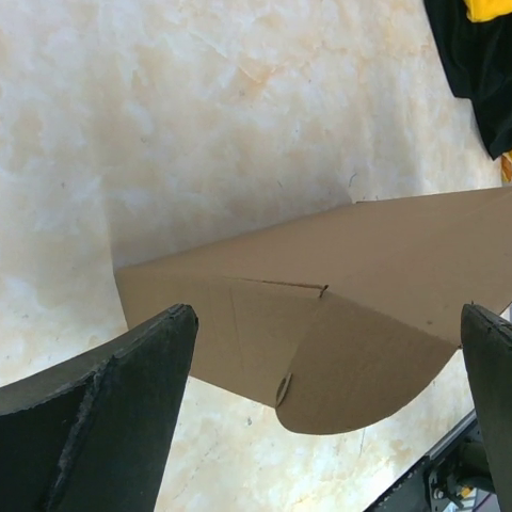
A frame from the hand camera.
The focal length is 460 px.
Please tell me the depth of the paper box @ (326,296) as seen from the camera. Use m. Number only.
0.178
